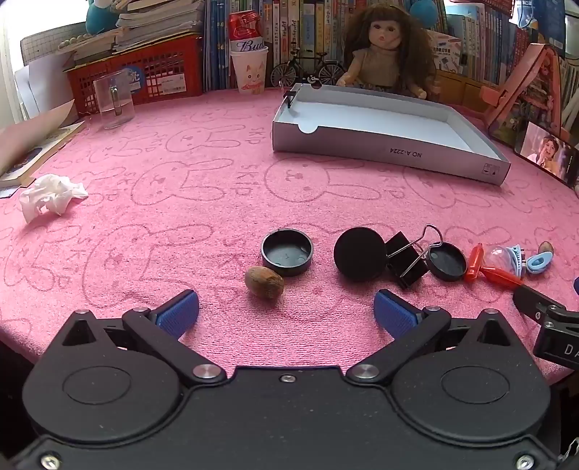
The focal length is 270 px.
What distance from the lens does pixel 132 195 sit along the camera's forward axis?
239 mm

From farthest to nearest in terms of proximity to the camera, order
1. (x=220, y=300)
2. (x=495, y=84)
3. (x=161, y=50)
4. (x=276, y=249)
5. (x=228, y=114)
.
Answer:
(x=495, y=84), (x=161, y=50), (x=228, y=114), (x=276, y=249), (x=220, y=300)

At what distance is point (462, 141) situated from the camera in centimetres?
36.5

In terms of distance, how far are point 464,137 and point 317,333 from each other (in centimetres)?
41.7

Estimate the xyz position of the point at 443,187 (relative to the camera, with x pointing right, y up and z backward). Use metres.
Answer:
(0.171, 0.045, -0.259)

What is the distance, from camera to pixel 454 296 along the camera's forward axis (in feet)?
0.515

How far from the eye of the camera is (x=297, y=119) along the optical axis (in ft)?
1.219

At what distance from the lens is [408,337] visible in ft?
0.235

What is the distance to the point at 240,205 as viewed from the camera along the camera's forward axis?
0.225 m

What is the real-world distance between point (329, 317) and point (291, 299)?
2.5 centimetres

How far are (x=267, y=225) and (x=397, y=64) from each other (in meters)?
0.456

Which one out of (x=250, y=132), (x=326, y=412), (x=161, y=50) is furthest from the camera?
(x=161, y=50)

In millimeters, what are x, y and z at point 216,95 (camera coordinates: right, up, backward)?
(-153, 286, -519)

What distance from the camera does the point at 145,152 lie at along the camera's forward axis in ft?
1.017

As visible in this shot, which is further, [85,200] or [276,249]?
[85,200]

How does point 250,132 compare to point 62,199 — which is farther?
point 250,132

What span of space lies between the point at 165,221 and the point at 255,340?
0.129m

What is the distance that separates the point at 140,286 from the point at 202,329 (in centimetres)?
5.7

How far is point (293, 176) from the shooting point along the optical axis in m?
0.259

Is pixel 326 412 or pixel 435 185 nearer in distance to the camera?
pixel 326 412

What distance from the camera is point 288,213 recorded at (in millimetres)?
218

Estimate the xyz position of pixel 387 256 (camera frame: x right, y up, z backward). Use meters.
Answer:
(0.062, -0.018, -0.160)

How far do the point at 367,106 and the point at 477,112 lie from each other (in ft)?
1.045
